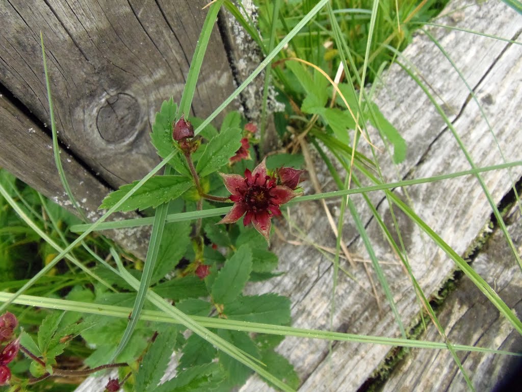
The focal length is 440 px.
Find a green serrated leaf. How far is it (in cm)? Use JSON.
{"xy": [149, 192], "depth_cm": 17.3}
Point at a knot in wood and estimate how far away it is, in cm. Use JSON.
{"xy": [118, 118], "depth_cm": 18.0}
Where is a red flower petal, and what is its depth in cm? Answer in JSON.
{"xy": [262, 224], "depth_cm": 16.4}
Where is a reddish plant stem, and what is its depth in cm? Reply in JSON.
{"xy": [75, 371], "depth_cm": 18.3}
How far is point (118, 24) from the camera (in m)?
0.156
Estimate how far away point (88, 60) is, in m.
0.158
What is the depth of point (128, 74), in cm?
17.2
